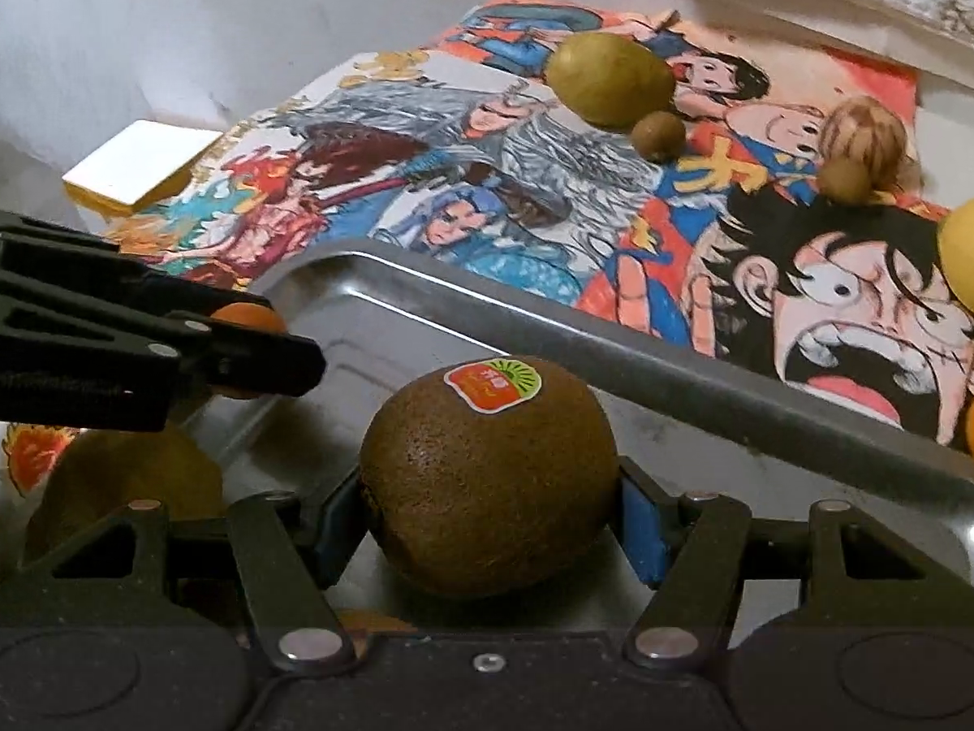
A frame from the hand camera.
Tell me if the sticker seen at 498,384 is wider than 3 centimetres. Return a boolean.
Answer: false
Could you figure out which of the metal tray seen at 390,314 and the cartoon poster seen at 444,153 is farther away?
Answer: The cartoon poster is further away.
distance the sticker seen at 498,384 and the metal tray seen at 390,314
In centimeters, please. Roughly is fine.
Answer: Somewhere around 12 centimetres.
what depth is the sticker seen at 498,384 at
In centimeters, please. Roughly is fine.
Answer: Close to 12 centimetres.
